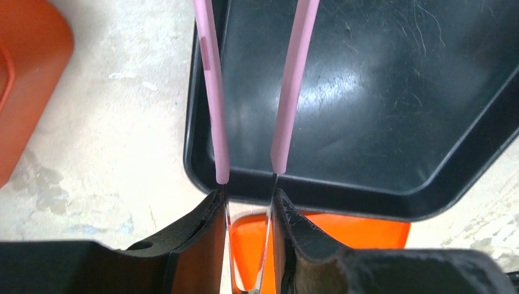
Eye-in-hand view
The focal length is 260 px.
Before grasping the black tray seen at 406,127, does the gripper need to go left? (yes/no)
No.
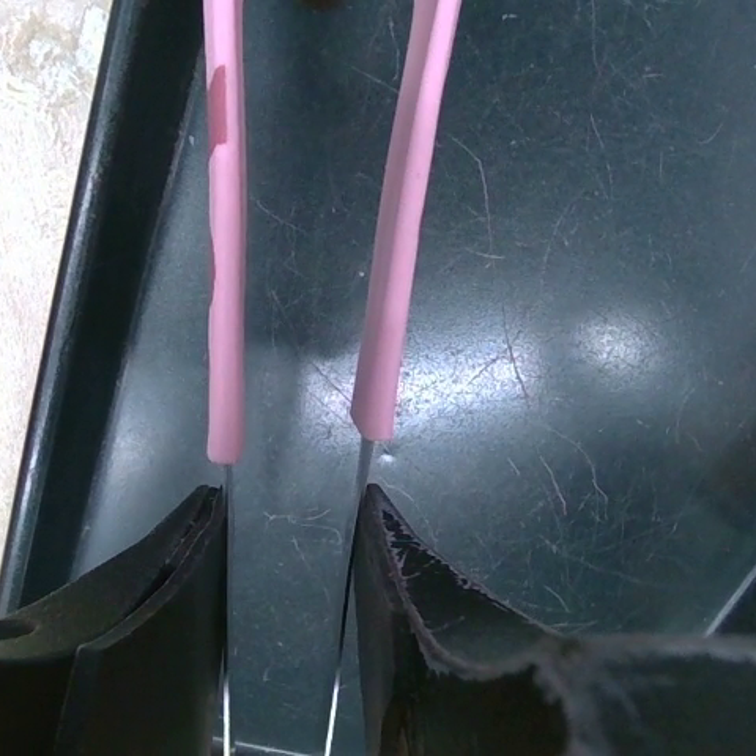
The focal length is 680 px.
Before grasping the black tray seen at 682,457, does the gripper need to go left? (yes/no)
No.
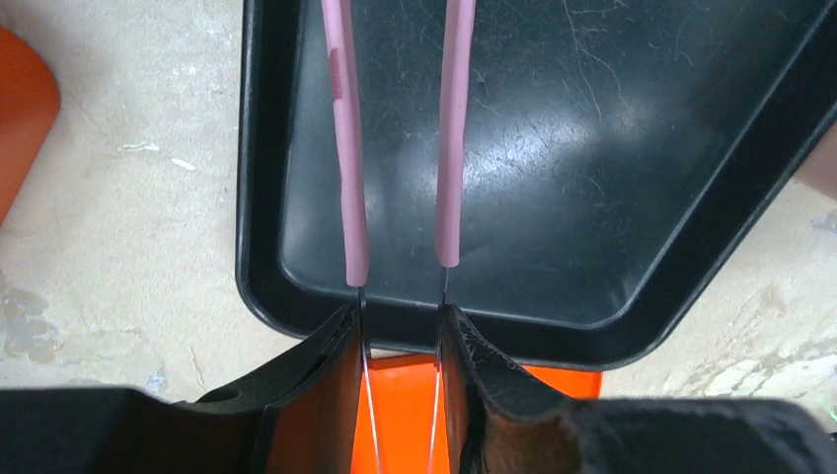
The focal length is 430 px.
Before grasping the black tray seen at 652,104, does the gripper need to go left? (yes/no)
No.
